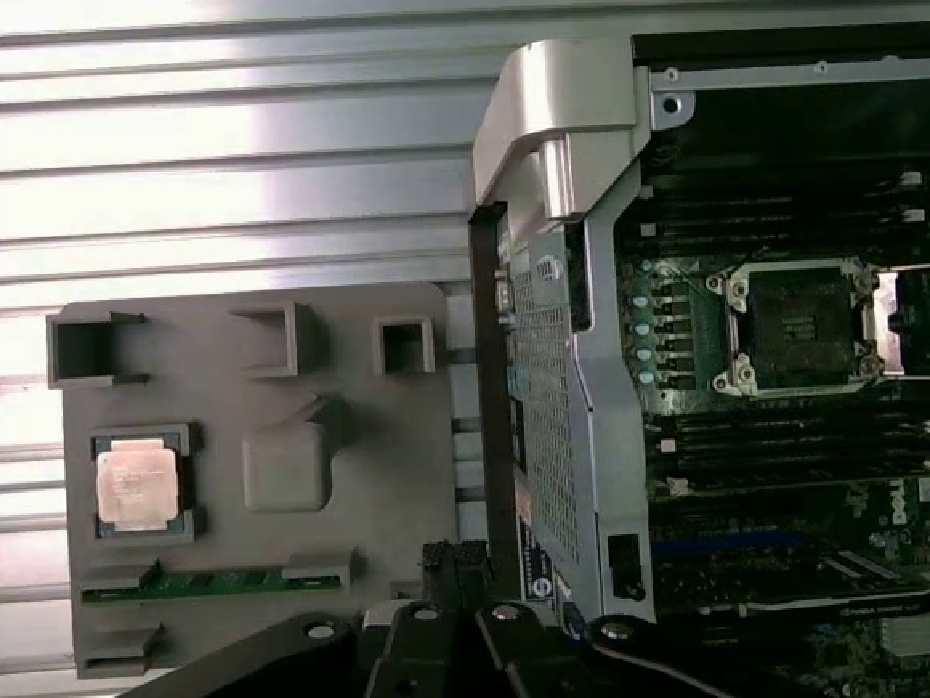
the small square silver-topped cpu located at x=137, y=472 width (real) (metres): 0.043
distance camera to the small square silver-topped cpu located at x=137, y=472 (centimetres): 34.2
